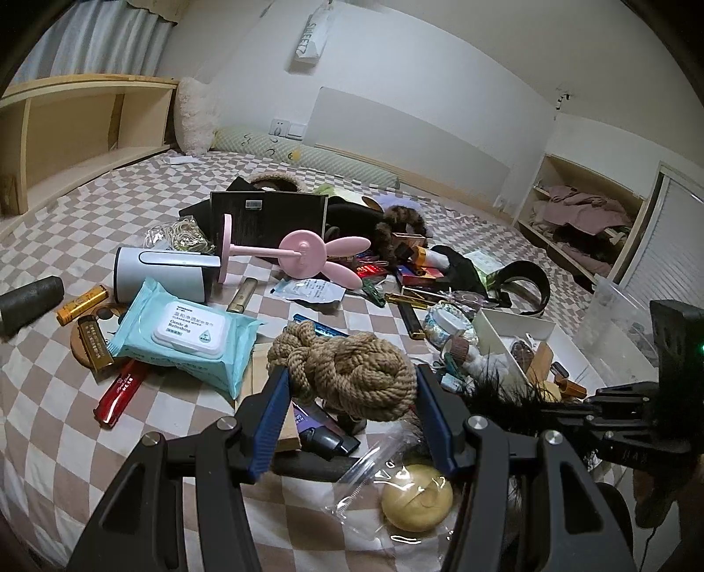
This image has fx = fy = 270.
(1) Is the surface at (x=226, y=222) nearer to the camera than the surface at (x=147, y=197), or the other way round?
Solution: the surface at (x=226, y=222)
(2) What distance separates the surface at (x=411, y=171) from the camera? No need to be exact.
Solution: approx. 127cm
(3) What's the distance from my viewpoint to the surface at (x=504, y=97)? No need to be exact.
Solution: approx. 100cm
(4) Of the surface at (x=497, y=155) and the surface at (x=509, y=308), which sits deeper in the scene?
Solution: the surface at (x=497, y=155)
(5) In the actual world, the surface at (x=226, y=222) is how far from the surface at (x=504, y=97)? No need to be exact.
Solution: approx. 161cm
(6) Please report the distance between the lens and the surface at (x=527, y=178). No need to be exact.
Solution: approx. 132cm
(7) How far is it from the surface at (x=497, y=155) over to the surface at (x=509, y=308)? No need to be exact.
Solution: approx. 118cm
